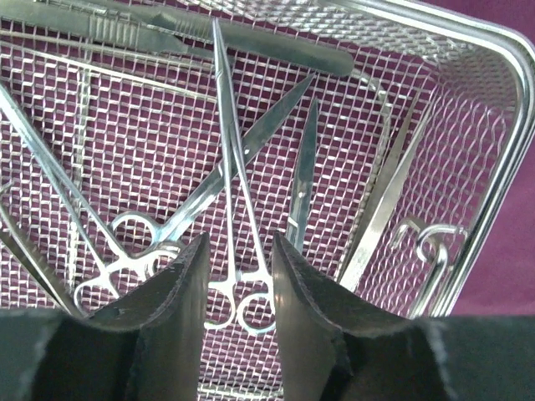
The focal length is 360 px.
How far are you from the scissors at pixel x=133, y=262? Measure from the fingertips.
I'd put it at 0.077 m.
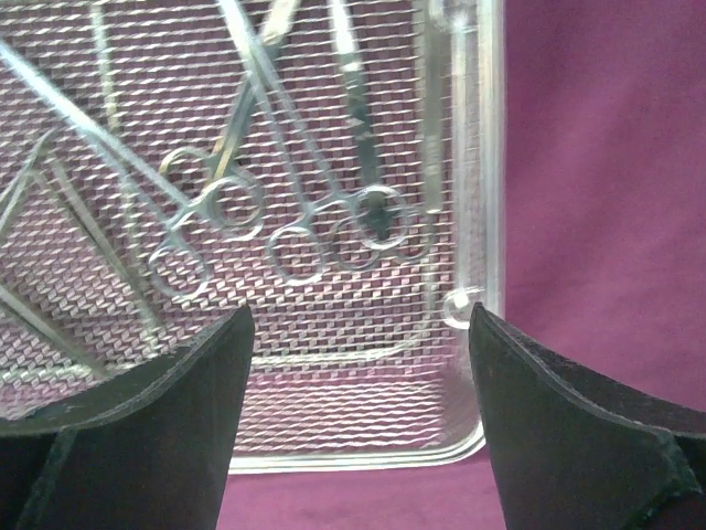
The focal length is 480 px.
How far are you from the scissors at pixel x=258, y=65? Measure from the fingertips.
I'd put it at 0.140 m.
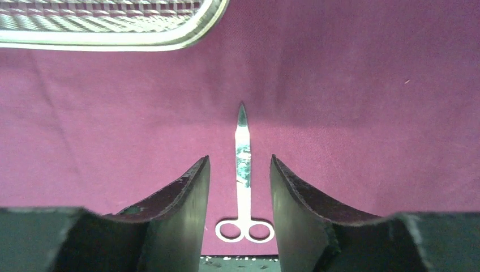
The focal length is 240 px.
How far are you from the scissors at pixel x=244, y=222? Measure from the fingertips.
I'd put it at 0.090 m.
